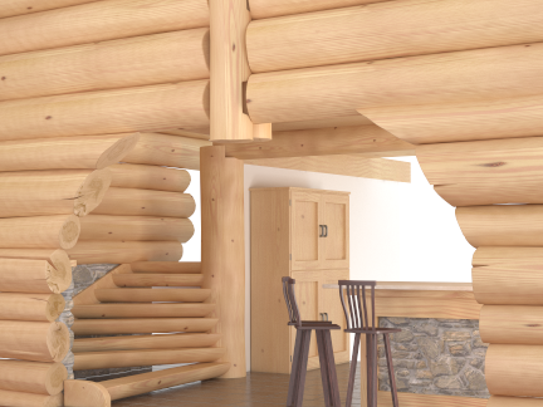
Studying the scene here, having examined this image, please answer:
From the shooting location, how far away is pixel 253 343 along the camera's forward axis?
14.7 m

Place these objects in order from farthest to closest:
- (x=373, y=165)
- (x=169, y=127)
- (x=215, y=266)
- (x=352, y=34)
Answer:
(x=373, y=165) → (x=215, y=266) → (x=169, y=127) → (x=352, y=34)

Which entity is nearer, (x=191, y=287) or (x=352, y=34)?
(x=352, y=34)

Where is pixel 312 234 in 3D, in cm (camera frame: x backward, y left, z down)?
(-1509, -54, 41)

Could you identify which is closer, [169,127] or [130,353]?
[169,127]

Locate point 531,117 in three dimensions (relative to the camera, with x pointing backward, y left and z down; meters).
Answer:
(-8.85, -1.95, -0.65)

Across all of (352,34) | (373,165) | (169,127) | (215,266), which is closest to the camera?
(352,34)

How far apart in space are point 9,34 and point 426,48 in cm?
451

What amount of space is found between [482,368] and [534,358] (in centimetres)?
202

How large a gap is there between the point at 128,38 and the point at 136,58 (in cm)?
32

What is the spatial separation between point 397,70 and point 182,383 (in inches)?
203

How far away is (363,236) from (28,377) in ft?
26.1

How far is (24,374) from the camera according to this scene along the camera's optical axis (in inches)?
439

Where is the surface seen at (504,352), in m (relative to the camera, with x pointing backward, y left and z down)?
(-8.86, -1.78, 1.15)

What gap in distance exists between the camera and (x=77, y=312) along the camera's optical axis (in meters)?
13.4

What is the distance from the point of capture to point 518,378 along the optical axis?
28.8 feet

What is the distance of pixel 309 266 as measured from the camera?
14906mm

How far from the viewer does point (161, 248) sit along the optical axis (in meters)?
15.0

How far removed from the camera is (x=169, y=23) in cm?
1056

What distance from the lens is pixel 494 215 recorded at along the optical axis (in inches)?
355

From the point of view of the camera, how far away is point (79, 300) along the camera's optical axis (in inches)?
535

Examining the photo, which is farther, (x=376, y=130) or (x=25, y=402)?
(x=376, y=130)

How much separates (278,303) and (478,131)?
234 inches
